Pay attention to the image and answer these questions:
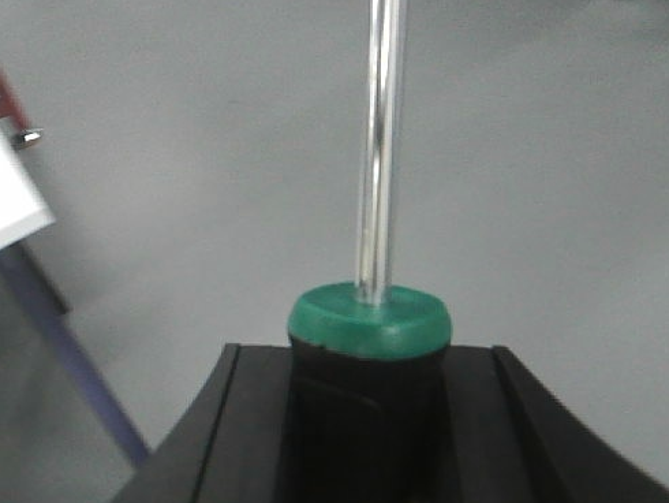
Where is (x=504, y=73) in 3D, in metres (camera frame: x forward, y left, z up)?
(1.934, -0.496, 0.522)

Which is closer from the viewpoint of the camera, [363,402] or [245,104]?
[363,402]

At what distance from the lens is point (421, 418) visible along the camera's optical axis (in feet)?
0.319

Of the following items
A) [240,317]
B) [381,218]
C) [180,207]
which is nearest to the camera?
[381,218]

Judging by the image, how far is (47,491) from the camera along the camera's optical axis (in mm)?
1320

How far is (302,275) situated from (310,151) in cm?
43.0

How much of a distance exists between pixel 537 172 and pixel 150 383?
3.343ft

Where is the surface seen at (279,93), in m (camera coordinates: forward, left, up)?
(2.031, 0.167, 0.477)

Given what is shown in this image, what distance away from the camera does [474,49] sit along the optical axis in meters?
2.031

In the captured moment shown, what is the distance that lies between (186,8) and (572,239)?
165.7 cm

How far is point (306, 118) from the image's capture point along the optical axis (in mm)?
1933

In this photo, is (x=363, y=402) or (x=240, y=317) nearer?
(x=363, y=402)

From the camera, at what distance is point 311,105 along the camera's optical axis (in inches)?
77.49

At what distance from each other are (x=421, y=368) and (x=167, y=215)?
1.721 m

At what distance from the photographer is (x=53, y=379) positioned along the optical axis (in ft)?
4.841

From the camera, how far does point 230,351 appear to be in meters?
0.104

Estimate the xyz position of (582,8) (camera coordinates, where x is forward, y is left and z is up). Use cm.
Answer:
(209.1, -78.8, 77.3)

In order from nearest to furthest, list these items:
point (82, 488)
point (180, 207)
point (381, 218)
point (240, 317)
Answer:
point (381, 218)
point (82, 488)
point (240, 317)
point (180, 207)

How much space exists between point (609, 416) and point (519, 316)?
0.260m

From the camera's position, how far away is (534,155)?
1693 millimetres

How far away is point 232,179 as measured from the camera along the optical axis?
71.15 inches

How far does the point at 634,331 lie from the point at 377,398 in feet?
4.514
